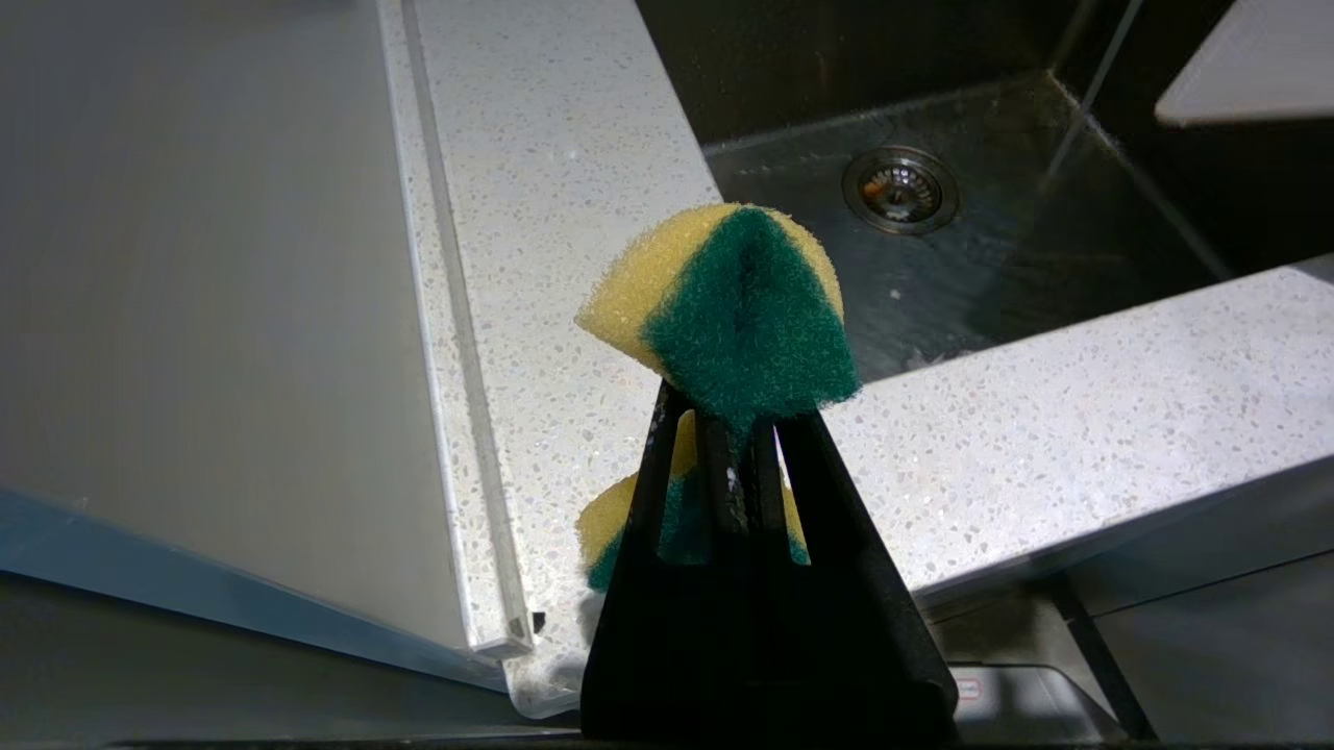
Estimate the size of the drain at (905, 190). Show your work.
Real size ≈ 11.7 cm
Endpoints: (843, 190), (956, 190)
Apparent size = 956 − 843 = 113 px
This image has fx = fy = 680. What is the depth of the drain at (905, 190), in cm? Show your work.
Distance from the camera = focal length × real size / apparent size = 680 × 11.7 / 113 = 70.4 cm
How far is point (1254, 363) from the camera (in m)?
0.335
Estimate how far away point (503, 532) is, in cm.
30.3
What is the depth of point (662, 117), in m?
0.444
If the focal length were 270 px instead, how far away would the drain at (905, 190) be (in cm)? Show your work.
Distance from the camera = focal length × real size / apparent size = 270 × 11.7 / 113 = 28.0 cm
